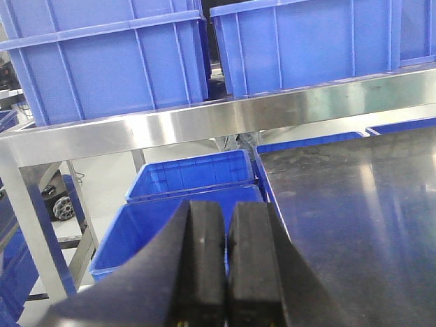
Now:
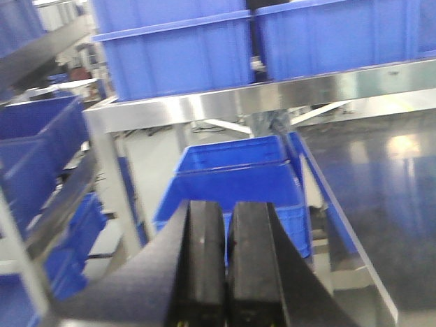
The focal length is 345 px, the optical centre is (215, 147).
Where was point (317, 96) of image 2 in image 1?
[285, 116]
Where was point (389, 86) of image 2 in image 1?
[370, 103]
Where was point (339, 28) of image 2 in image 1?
[309, 33]
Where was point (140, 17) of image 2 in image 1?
[58, 18]
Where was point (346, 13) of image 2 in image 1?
[316, 15]
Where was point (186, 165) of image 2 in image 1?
[142, 188]
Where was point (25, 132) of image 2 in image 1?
out of view
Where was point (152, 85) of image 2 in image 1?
[78, 105]
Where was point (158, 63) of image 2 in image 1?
[86, 77]
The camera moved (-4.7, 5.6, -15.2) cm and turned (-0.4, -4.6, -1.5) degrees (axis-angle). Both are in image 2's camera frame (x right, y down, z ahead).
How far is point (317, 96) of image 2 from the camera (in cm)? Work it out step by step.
Same point in image 1: (285, 116)
Lens distortion: small
With the camera's turn undone = (285, 116) rotated by (0.4, 4.6, 1.5) degrees = (315, 115)
Shift in y = 115 − 96 = 19 px
Pixels from centre = 115 − 147 = -32 px
Depth = (focal length × move down − pixels from centre × move ahead) / shift = (345 × 5.6 − (-32) × (-15.2)) / 19 = (1932 − 486.4) / 19 = 1445.6 / 19 = 76.1 cm
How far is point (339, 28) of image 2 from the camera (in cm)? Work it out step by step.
Same point in image 1: (309, 33)
Lens distortion: small
With the camera's turn undone = (309, 33) rotated by (0.4, 4.6, 1.5) degrees = (343, 30)
Shift in x = 343 − 339 = 4 px, too small to triangulate
Estimated depth ≈ 75.2 cm
